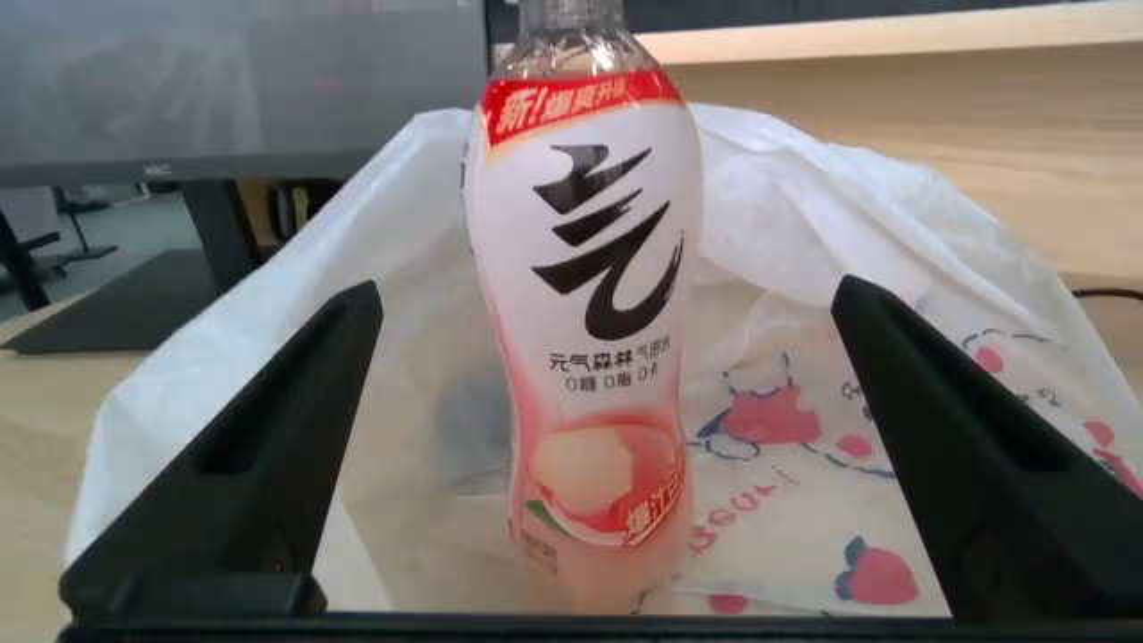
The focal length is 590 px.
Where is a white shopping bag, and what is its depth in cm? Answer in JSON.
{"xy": [824, 211], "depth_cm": 26.9}
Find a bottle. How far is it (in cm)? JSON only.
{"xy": [581, 158], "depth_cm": 13.2}
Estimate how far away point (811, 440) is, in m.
0.278
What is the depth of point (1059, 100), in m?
0.383
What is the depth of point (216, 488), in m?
0.074
